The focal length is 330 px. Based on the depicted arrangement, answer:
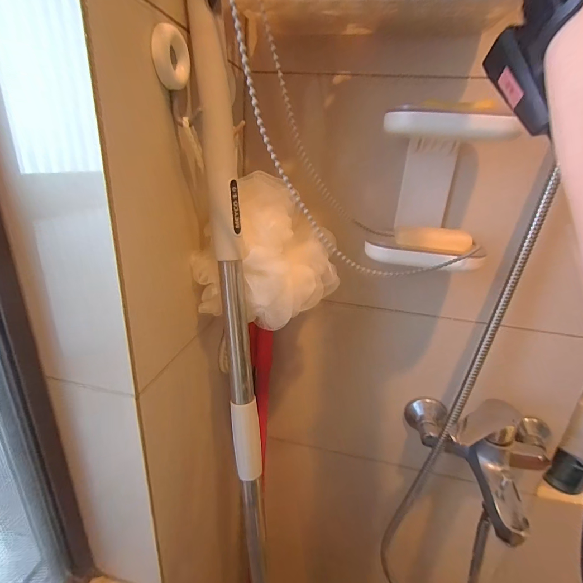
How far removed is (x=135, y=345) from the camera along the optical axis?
0.280 metres

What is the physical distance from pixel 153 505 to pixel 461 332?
1.464 ft

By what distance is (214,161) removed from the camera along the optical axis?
29.6cm

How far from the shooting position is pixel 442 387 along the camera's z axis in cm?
52.4

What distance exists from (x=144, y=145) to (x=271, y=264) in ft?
0.492

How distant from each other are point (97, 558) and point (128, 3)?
0.551m

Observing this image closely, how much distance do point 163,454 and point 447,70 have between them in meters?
0.521

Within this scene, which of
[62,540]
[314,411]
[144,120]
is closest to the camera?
[144,120]

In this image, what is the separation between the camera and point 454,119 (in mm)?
308

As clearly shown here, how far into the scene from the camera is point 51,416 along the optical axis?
0.320m

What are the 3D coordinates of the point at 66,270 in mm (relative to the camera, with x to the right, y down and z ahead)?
(-210, -20, 310)

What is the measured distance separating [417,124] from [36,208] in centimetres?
34.8

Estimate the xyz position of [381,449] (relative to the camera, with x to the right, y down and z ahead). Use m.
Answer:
(0.163, 0.286, 0.603)

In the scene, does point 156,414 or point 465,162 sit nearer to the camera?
point 156,414

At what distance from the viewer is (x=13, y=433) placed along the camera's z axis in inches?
12.03

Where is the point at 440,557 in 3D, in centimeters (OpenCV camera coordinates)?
(28.3, 50.6, 63.2)

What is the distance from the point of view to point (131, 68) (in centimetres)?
23.3

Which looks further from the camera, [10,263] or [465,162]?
[465,162]

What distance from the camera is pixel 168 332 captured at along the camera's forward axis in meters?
0.330

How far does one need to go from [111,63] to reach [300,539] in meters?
1.002

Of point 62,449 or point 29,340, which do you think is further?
point 62,449

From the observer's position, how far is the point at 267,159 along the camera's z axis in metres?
0.470

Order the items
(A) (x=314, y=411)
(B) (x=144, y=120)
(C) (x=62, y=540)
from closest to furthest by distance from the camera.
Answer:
(B) (x=144, y=120) → (C) (x=62, y=540) → (A) (x=314, y=411)
